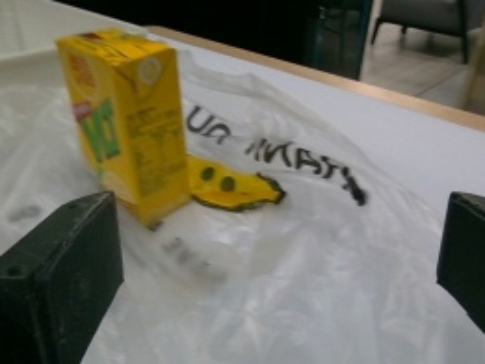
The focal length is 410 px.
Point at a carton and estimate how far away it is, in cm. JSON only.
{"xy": [125, 117], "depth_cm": 21.8}
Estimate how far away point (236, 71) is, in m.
0.527
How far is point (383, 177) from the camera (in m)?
0.255
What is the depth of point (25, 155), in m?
0.289
